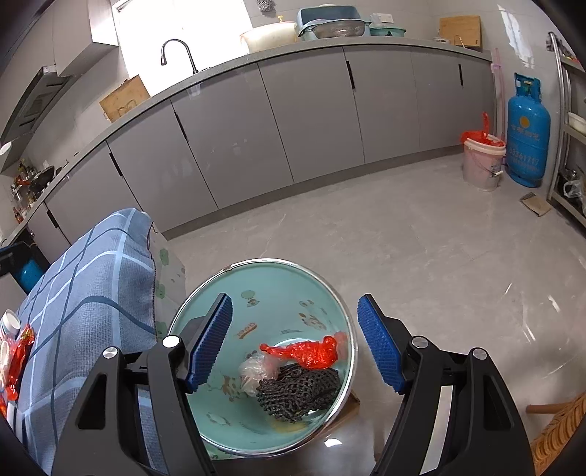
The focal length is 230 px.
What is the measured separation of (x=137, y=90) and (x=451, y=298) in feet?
6.243

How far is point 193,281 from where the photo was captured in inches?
36.00

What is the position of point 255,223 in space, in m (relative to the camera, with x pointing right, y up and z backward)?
(-0.192, 0.086, -1.117)

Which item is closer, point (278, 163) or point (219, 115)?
point (219, 115)

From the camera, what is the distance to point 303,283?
259 millimetres

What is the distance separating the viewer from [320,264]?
808mm

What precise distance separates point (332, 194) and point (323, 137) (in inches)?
11.53

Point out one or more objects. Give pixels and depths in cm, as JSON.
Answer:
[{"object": "round green metal bin", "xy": [269, 293], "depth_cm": 30.5}, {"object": "red plastic wrapper", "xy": [311, 352], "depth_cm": 31.4}]

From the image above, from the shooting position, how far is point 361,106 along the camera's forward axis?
0.942m

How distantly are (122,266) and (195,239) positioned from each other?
38.44 inches

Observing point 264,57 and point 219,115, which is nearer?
point 264,57

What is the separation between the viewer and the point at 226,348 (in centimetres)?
31.5

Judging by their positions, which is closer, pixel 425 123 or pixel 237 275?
pixel 237 275

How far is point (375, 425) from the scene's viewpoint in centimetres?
34.3

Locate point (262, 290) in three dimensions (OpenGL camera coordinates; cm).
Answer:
(-4.2, -6.8, -30.1)

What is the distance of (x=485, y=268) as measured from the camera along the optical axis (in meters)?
0.567

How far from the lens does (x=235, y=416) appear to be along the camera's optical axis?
0.749 feet

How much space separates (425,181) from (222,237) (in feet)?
3.600
